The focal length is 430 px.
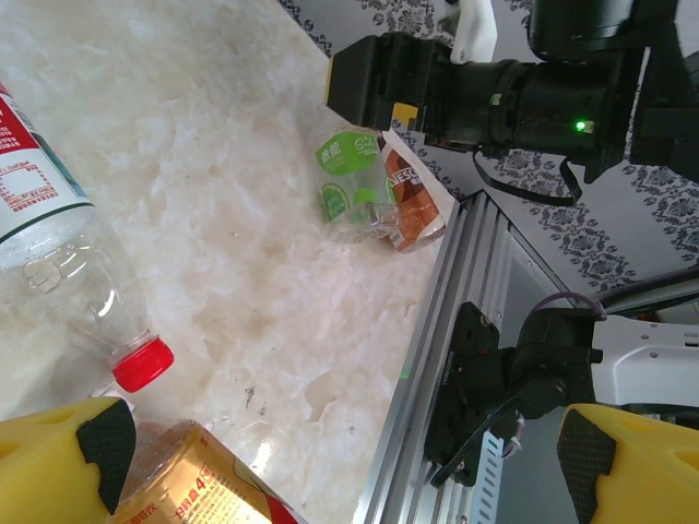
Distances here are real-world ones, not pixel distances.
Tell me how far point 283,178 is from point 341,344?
0.165 metres

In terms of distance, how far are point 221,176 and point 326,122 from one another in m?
0.163

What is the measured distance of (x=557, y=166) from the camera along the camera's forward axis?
1.942 feet

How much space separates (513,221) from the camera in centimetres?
68.0

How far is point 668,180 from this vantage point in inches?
21.74

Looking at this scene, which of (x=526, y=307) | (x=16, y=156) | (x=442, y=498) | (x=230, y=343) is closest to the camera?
(x=16, y=156)

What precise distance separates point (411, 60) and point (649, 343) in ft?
0.920

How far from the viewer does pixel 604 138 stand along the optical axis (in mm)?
247

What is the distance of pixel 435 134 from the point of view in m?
0.313

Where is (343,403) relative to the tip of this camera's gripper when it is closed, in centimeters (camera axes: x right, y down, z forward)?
(0.0, 8.4, 27.6)

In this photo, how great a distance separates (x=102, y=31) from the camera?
33.8 cm

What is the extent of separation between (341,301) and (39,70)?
0.292 metres

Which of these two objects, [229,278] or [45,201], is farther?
[229,278]

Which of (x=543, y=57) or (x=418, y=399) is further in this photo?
(x=418, y=399)

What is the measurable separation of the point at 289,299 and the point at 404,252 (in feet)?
0.514

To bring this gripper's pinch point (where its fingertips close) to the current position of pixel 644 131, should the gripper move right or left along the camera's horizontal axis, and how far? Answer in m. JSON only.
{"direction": "right", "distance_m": 0.159}

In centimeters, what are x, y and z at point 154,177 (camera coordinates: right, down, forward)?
(-14.3, -6.7, 32.6)

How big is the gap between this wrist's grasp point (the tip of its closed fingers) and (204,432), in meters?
0.178

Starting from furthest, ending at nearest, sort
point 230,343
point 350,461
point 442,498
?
point 442,498, point 350,461, point 230,343

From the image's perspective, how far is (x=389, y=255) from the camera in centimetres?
47.1

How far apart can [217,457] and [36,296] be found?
0.143 metres

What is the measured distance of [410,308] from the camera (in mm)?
464

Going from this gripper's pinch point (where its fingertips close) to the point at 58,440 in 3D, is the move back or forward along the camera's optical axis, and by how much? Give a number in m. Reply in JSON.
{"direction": "back", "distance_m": 0.022}

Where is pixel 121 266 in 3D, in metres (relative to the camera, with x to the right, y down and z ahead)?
(-0.139, 0.001, 0.269)

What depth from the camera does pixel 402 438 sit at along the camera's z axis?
399 millimetres

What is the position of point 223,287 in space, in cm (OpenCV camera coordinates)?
(-9.2, 1.7, 33.3)

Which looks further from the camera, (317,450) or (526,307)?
(526,307)
